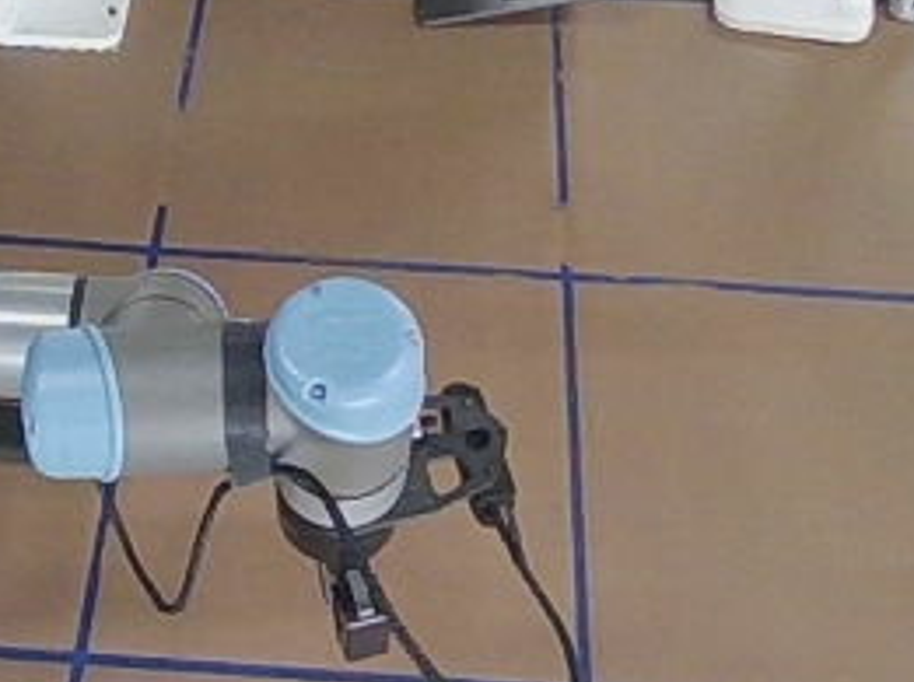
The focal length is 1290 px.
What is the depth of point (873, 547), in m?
1.079
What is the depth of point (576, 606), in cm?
104.8
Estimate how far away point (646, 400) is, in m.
1.159
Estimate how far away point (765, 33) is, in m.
1.426
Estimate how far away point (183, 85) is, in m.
1.382
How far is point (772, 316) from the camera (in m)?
1.213
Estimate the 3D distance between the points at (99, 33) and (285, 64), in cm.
20.5
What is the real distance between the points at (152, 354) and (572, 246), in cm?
72.2
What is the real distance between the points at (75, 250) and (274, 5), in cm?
39.4
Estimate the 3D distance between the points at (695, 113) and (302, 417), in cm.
88.8
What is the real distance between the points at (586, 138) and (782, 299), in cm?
26.2
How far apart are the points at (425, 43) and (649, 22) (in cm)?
25.5
